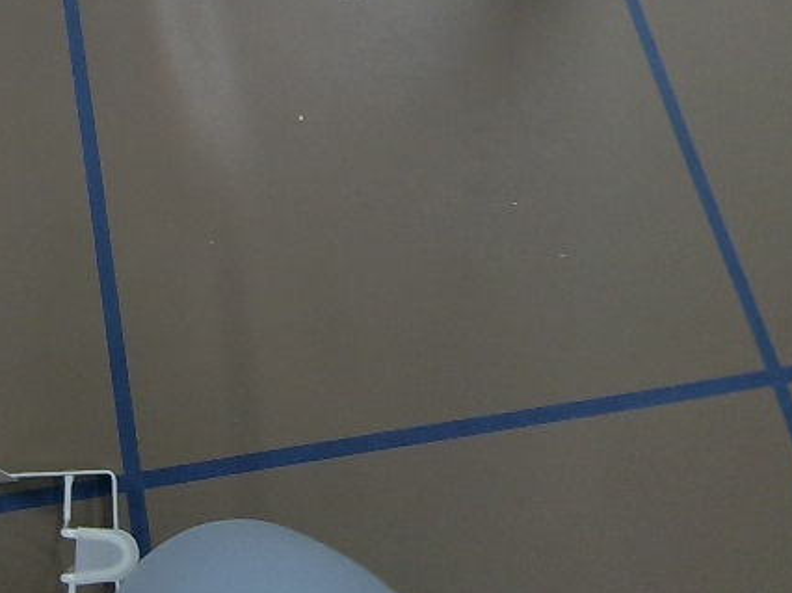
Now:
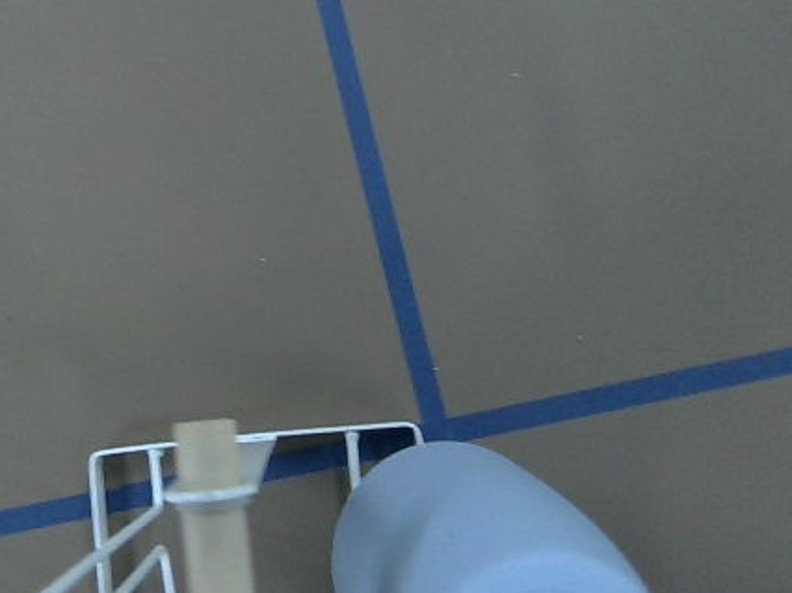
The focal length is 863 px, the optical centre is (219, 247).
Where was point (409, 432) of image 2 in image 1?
[109, 478]
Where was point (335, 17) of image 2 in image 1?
[96, 191]
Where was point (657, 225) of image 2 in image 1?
[291, 349]
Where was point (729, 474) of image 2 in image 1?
[322, 520]
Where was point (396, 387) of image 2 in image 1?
[109, 447]
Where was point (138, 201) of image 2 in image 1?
out of view
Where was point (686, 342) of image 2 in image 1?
[303, 428]
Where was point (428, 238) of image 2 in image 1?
[141, 346]
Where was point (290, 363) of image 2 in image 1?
[36, 427]
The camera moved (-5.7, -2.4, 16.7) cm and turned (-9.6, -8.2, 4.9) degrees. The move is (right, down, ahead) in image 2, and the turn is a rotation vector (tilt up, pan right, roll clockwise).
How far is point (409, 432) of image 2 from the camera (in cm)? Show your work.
In image 1: (109, 478)
Lens distortion: small
With the camera's turn undone = (109, 478) rotated by (9.6, 8.2, -4.9) degrees = (248, 330)
Parallax in x = 248 - 409 = -161 px
Pixels from centre = 248 - 219 = 29 px
Depth = (focal length * move right - pixels from centre * move ahead) / parallax = (863 * (-5.7) - 29 * 16.7) / (-161) = (-4919.1 - 484.3) / (-161) = -5403.4 / (-161) = 33.6 cm
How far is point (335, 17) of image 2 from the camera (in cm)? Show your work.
In image 1: (96, 191)
Lens distortion: small
With the camera's turn undone = (96, 191) rotated by (9.6, 8.2, -4.9) degrees = (208, 50)
Parallax in x = 208 - 335 = -127 px
Pixels from centre = 208 - 219 = -11 px
Depth = (focal length * move right - pixels from centre * move ahead) / parallax = (863 * (-5.7) - (-11) * 16.7) / (-127) = (-4919.1 - (-183.7)) / (-127) = -4735.4 / (-127) = 37.3 cm
